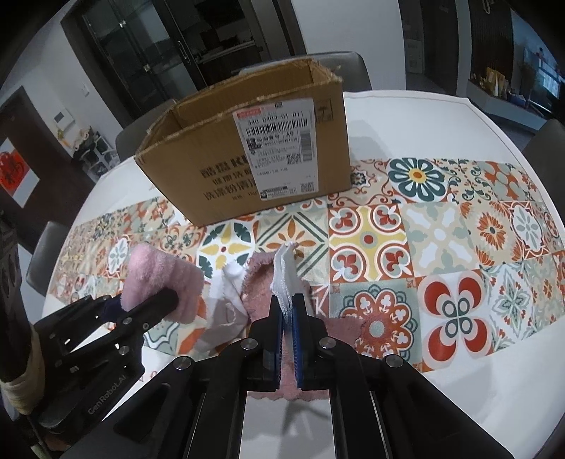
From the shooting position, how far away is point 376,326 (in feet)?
0.60

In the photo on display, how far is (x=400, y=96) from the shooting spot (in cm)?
38.5

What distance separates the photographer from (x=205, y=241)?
294 millimetres

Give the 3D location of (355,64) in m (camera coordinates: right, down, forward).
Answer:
(0.176, -0.452, 0.392)

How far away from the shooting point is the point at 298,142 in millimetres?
203

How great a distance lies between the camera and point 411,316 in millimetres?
177

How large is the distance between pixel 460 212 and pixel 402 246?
106 mm

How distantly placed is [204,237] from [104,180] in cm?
77.2

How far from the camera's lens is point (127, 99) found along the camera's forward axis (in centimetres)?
112.8

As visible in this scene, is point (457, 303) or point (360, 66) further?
point (360, 66)

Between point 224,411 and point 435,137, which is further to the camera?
point 435,137

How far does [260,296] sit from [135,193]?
18.96 inches

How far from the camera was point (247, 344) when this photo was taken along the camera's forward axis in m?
0.08

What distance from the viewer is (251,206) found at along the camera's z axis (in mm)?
280

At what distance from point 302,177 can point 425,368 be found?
0.24 m

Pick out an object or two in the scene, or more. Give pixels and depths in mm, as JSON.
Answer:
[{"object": "folded white cloth", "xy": [284, 279], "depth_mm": 137}, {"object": "thin white cloth", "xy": [226, 311], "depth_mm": 213}, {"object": "white cover", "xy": [406, 117], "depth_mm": 339}, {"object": "mauve towel", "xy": [260, 282], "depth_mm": 202}]

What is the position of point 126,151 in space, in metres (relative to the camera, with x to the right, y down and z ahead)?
(-0.629, -0.364, 0.634)

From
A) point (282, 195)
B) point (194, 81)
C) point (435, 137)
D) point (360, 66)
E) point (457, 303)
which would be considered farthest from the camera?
point (194, 81)
